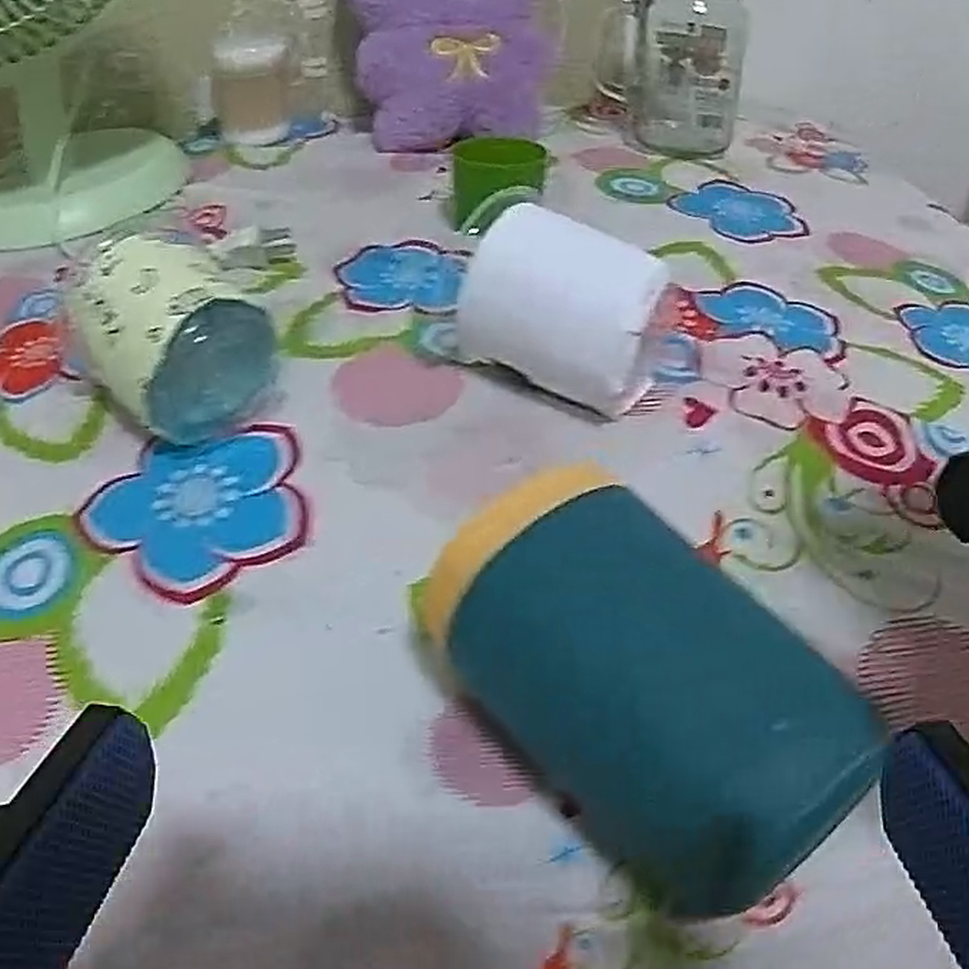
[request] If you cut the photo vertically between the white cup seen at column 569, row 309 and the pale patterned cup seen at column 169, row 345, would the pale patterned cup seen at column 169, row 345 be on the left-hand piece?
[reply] yes
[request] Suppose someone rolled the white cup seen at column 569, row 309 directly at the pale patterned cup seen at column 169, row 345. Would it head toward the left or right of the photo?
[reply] left
